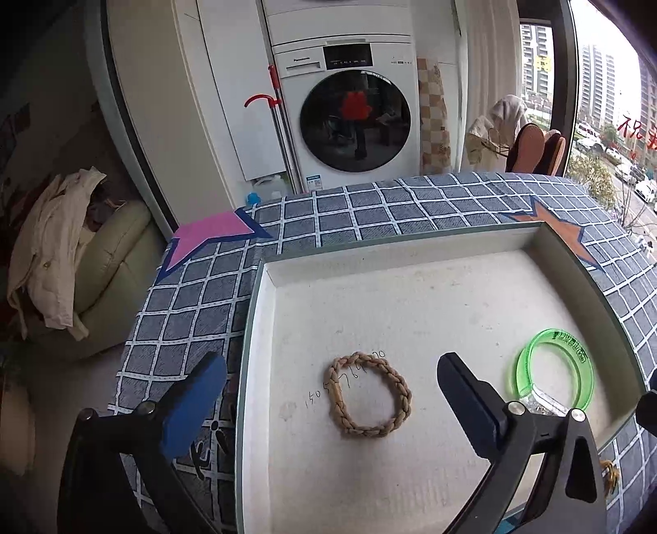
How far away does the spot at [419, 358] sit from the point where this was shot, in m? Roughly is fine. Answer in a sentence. The estimated depth of the spot at [419, 358] from the camera is 0.16 metres.
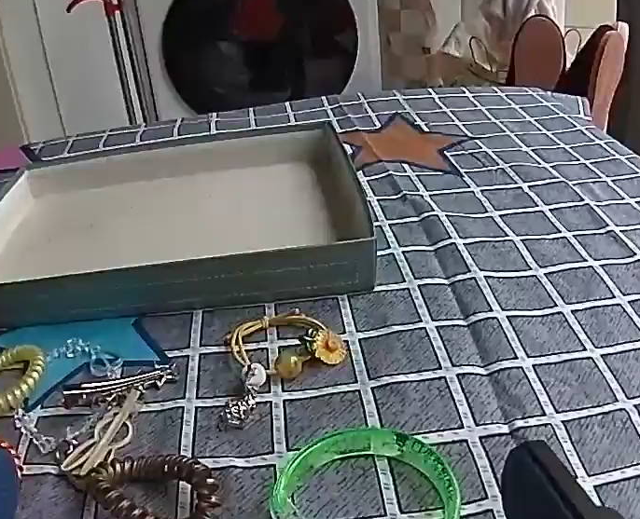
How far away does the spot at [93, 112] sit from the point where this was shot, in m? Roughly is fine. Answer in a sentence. The estimated depth of the spot at [93, 112] from the camera is 1.42 metres.
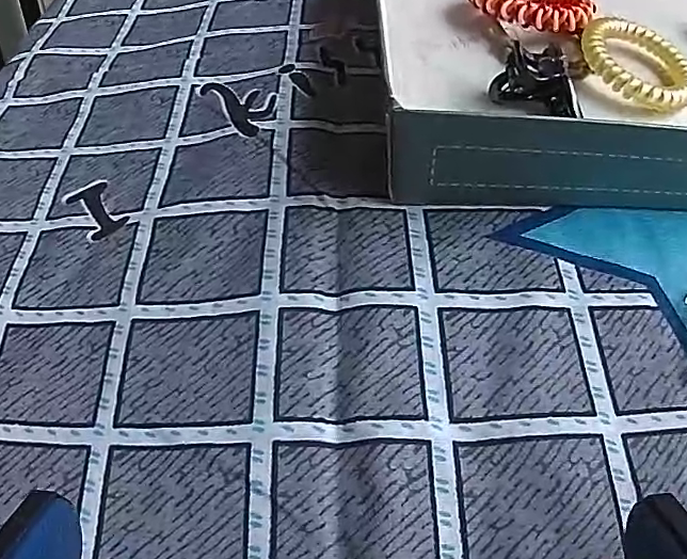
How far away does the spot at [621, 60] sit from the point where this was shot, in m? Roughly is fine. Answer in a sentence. The estimated depth of the spot at [621, 60] from the camera is 0.26 metres.
